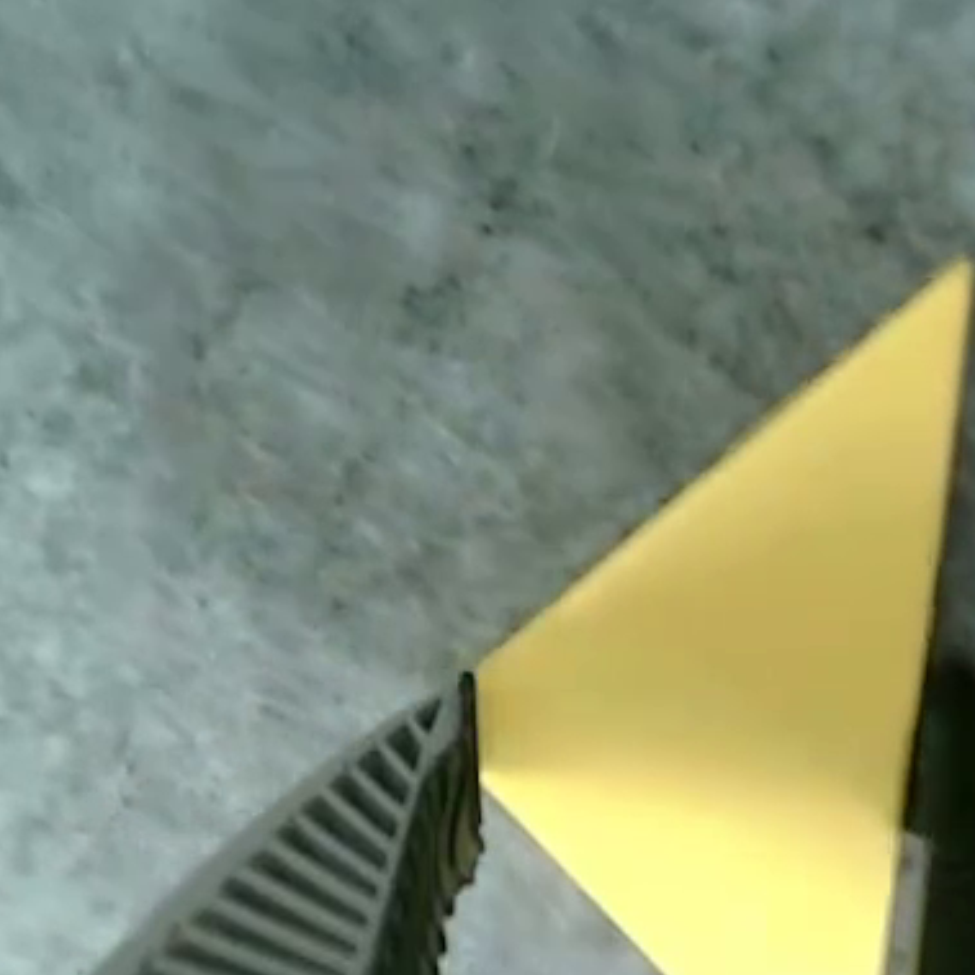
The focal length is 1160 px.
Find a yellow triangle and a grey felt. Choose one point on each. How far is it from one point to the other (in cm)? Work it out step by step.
Yellow triangle: pixel (695, 721), depth ≈ 10.8 cm
Grey felt: pixel (261, 307), depth ≈ 10.4 cm
Offset across the image ≈ 5.4 cm
Depth offset = 10.8 - 10.4 = 0.4 cm
Distance = sqrt(offset across the image^2 + depth offset^2) = sqrt(5.4^2 + 0.4^2) = 5.4 cm
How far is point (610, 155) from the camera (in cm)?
9.7
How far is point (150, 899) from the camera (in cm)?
12.9
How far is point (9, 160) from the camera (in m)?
0.10
